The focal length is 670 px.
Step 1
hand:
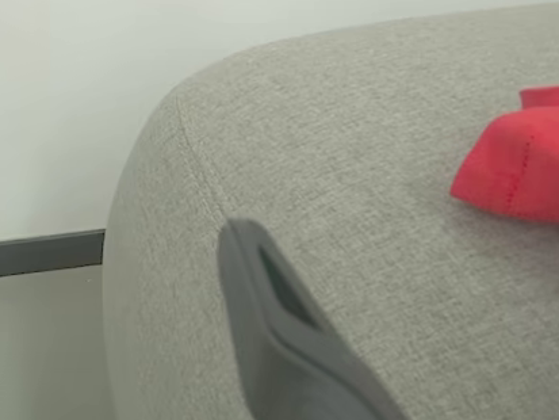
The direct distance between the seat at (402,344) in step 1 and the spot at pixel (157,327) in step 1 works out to 119 mm.
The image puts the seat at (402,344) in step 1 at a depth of 215 mm.
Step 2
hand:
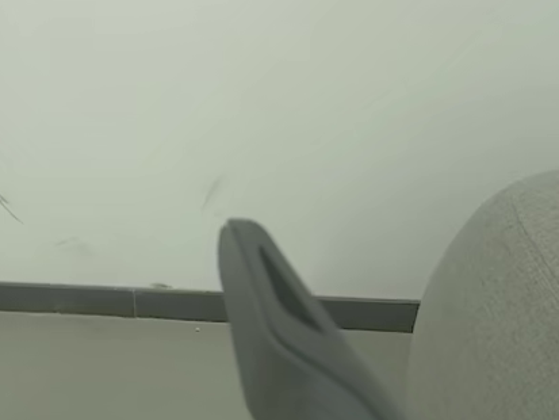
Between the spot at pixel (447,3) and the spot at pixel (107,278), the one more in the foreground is the spot at pixel (447,3).
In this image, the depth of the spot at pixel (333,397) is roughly 87 mm.
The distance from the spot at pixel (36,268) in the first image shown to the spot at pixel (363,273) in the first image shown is 552 mm.
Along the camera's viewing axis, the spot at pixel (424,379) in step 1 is 207 mm out.
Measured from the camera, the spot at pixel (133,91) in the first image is 639 mm away.
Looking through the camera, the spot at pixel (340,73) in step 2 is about 755 mm away.
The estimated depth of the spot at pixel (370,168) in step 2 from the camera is 812 mm.
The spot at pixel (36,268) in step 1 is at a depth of 707 mm.
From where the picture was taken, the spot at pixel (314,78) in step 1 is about 334 mm away.
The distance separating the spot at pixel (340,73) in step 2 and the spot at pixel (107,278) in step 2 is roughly 385 mm.
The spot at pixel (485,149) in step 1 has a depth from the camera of 235 mm.
